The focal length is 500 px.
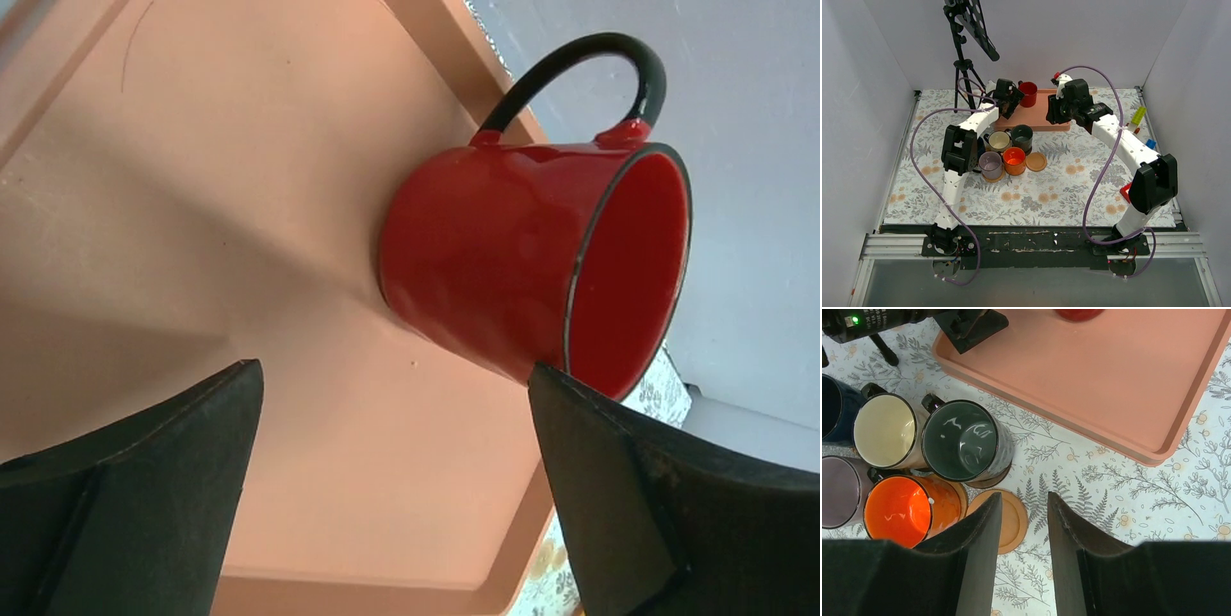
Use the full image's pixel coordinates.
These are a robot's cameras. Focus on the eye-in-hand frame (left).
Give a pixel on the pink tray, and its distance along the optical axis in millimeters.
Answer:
(193, 194), 149 millimeters

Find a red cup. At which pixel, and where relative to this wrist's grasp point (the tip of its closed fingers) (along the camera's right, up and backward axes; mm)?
[511,278], offset (35, 28, 0)

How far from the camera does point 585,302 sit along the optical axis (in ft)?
0.670

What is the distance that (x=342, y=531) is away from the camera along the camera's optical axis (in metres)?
0.231

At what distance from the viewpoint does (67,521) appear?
0.063 m

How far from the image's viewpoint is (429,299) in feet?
0.591

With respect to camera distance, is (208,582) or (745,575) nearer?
(745,575)

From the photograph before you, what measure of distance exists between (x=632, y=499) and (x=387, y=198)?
14.5 cm

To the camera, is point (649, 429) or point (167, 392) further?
point (167, 392)

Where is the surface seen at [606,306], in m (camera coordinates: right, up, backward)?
(0.083, 0.003, -0.201)

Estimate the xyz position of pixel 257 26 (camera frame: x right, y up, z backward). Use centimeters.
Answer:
(-4.3, 8.6, -14.9)

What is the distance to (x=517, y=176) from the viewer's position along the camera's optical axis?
15.9cm

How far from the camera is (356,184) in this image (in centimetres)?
18.8

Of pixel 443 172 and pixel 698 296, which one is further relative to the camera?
pixel 698 296

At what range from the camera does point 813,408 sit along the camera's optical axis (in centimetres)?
53.5

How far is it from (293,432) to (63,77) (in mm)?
137

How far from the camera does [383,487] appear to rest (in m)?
0.243

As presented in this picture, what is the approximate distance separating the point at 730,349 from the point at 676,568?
1.682 feet

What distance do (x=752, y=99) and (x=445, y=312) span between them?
17.5 cm
